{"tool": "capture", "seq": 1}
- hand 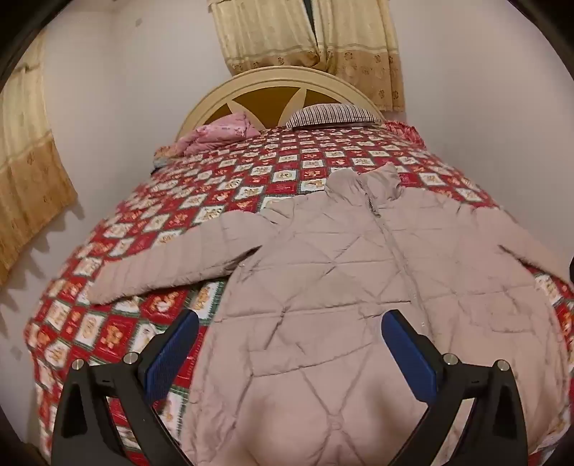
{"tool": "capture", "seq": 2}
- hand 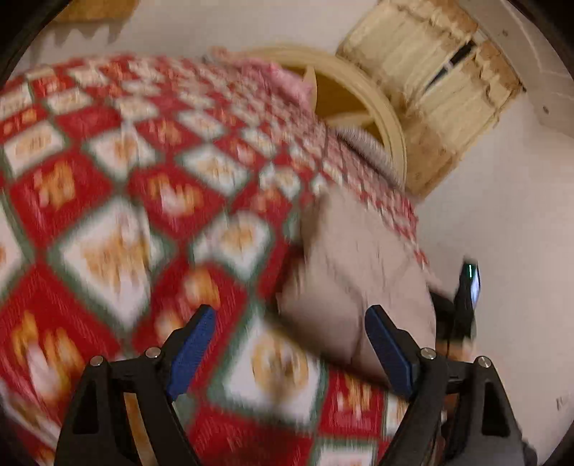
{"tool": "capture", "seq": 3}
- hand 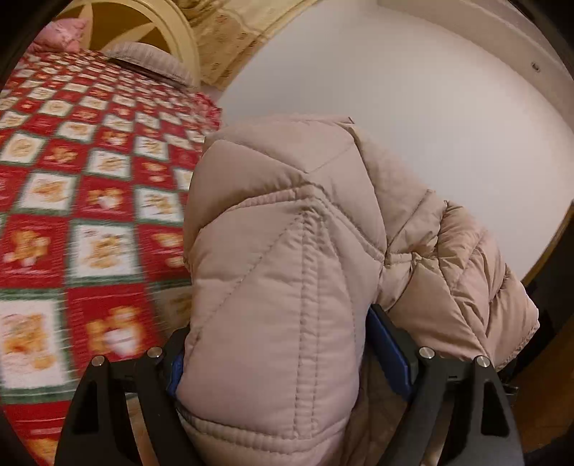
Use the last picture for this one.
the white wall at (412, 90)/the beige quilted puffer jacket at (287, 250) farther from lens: white wall
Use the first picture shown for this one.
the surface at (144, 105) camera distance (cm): 135.9
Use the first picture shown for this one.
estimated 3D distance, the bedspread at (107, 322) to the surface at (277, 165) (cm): 70.8
